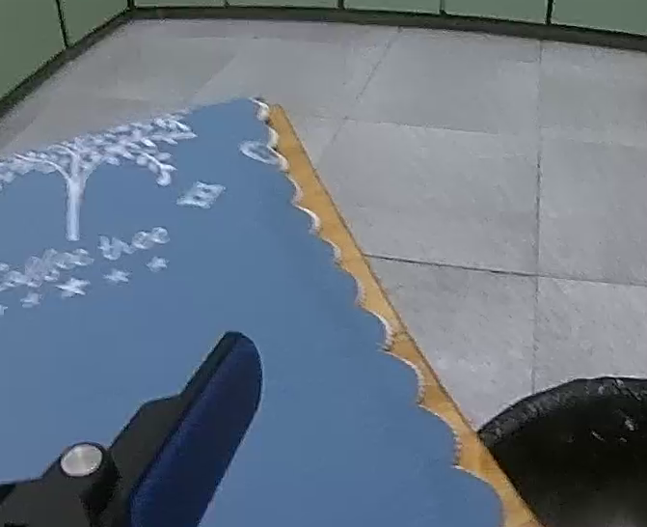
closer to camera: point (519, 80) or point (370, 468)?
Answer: point (370, 468)
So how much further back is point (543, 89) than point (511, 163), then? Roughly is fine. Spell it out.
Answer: twenty-six centimetres
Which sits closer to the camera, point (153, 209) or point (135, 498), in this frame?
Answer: point (135, 498)
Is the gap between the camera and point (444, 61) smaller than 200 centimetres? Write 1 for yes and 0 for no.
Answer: 1
